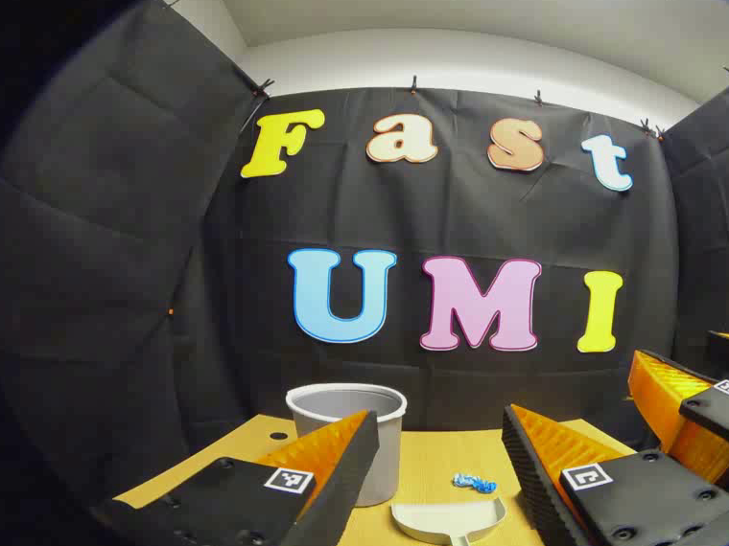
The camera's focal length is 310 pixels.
which one is more distant the point at (x=535, y=301) or the point at (x=582, y=468)
Answer in a sentence. -> Of the point at (x=535, y=301) and the point at (x=582, y=468), the more distant from the viewpoint is the point at (x=535, y=301).
Say the depth of the point at (x=563, y=399). Answer in a sentence. -> The distance from the camera to the point at (x=563, y=399) comes out to 656mm.
If you stretched a string from the point at (x=402, y=257) straight to the point at (x=563, y=399), how long would it be? Answer in a sentence. -> The 3D distance between the point at (x=402, y=257) and the point at (x=563, y=399) comes to 649mm.
Distance from camera: which is greater, the point at (x=436, y=345) or the point at (x=246, y=471)? Answer in a sentence. -> Of the point at (x=436, y=345) and the point at (x=246, y=471), the one farther from the camera is the point at (x=436, y=345).
What is the depth value of the point at (x=202, y=386)? Answer in a sentence. -> The estimated depth of the point at (x=202, y=386) from the camera is 803mm.
